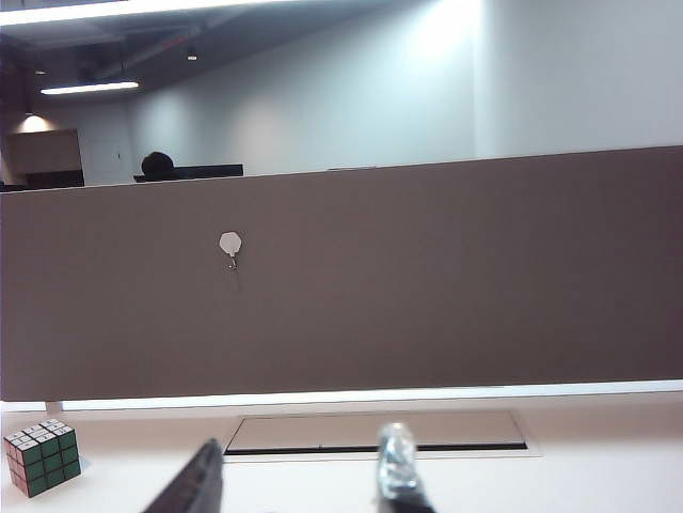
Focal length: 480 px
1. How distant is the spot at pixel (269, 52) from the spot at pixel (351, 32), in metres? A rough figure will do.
0.67
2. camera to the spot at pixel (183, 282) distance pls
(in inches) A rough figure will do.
28
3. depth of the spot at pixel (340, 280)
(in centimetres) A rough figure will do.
69
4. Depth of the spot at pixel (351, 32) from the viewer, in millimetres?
3725
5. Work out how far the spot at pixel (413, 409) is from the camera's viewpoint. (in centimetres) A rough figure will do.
71
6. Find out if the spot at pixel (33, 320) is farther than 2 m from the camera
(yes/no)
no
